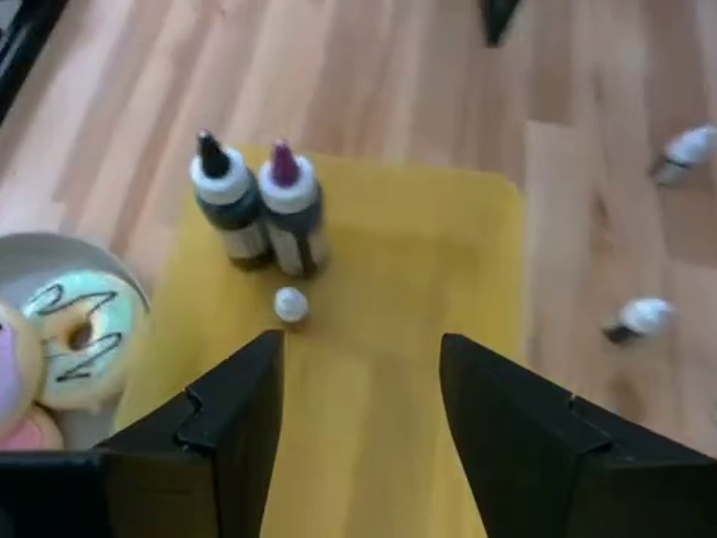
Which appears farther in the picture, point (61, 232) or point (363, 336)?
point (61, 232)

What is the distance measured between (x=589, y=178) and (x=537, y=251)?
0.073 m

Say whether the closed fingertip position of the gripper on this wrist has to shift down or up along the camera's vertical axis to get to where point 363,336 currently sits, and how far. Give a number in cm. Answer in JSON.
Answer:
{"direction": "down", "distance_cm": 2.2}

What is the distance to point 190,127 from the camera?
36.7cm

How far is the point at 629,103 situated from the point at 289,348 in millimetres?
314

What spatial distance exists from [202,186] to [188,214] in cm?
11.1

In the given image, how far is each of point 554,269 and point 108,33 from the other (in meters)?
0.410

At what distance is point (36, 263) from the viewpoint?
12.16 inches

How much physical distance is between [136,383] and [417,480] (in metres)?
0.177

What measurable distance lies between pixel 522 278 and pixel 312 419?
0.528 ft

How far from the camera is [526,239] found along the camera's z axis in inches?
13.09

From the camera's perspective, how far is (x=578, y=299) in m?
0.316

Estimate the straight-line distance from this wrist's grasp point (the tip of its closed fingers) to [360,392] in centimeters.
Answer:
18.8

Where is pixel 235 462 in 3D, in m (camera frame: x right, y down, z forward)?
(-0.017, 0.027, 0.065)

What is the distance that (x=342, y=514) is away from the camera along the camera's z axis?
26.3 centimetres

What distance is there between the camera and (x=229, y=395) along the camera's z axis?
0.072 meters

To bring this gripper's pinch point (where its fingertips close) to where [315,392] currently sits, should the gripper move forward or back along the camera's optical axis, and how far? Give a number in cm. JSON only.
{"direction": "forward", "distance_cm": 18.0}

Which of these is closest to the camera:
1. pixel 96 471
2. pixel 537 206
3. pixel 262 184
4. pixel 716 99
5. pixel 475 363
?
pixel 96 471

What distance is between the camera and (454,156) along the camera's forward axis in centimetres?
35.9

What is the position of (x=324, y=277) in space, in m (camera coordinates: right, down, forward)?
(-0.023, 0.005, 0.319)

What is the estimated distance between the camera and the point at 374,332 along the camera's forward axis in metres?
0.305

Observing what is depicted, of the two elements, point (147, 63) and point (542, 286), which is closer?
point (542, 286)

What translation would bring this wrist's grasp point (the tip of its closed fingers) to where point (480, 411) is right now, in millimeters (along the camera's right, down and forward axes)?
(19, 5, -22)

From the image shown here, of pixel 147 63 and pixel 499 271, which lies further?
pixel 147 63

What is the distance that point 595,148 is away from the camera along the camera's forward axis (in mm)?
362

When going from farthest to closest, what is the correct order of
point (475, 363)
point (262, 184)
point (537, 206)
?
point (537, 206) > point (262, 184) > point (475, 363)

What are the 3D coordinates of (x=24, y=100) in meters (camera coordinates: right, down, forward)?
(-0.273, -0.138, 0.376)
